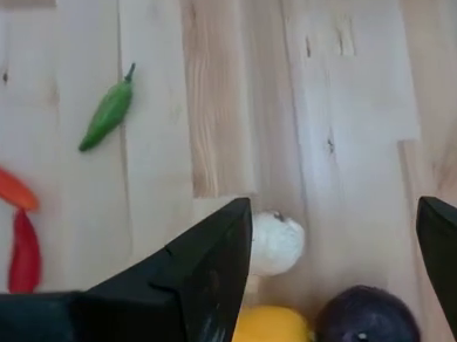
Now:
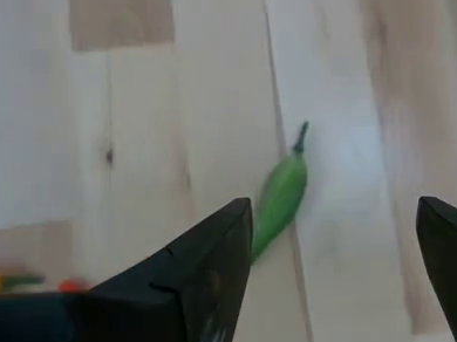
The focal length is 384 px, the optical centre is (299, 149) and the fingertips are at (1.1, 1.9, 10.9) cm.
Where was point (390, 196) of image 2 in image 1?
[188, 114]
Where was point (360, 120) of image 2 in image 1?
[172, 66]
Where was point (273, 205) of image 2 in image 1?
[108, 111]
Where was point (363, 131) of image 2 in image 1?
[174, 74]
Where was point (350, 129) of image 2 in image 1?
[165, 72]
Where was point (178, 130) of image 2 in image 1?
[52, 65]
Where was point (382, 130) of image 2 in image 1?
[187, 74]
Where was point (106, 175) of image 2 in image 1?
[1, 89]
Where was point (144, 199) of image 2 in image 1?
[25, 106]
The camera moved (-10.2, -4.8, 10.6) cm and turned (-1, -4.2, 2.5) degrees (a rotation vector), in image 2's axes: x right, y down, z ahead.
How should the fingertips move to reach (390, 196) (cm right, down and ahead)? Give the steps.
Match in image 1: (188, 114)
Lens distortion: small
Without the rotation = (188, 114) rotated by (1, 4.2, -2.5) degrees = (216, 112)
Parallax in x = 216 − 390 = -174 px
Pixels from centre = 216 − 299 = -83 px
Depth = (focal length × move right − pixels from centre × move ahead) ÷ parallax = (384 × (-10.2) − (-83) × 10.6) ÷ (-174) = (-3916.8 − (-879.8)) ÷ (-174) = -3037 ÷ (-174) = 17.5 cm
Right of the camera = (x − centre x) × depth ÷ focal length = (390 − 299) × 17.5 ÷ 384 = 4.1 cm
Down from the camera = (y − centre y) × depth ÷ focal length = (196 − 149) × 17.5 ÷ 384 = 2.1 cm
Offset = (right, down, depth) − fingertips = (4.1, 2.1, 17.5) − (1.1, 1.9, 10.9) = (3.0, 0.2, 6.6) cm
Between the fingers? no
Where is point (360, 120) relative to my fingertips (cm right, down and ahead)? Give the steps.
Match in image 1: (172, 66)
Lens distortion: small
Without the rotation = (172, 66) rotated by (1, 4.2, -2.5) degrees = (199, 66)
Parallax in x = 199 − 360 = -161 px
Pixels from centre = 199 − 299 = -100 px
Depth = (focal length × move right − pixels from centre × move ahead) ÷ parallax = (384 × (-10.2) − (-100) × 10.6) ÷ (-161) = (-3916.8 − (-1060)) ÷ (-161) = -2856.8 ÷ (-161) = 17.7 cm
Right of the camera = (x − centre x) × depth ÷ focal length = (360 − 299) × 17.7 ÷ 384 = 2.8 cm
Down from the camera = (y − centre y) × depth ÷ focal length = (120 − 149) × 17.7 ÷ 384 = -1.3 cm
Offset = (right, down, depth) − fingertips = (2.8, -1.3, 17.7) − (1.1, 1.9, 10.9) = (1.7, -3.2, 6.8) cm
Between the fingers? no
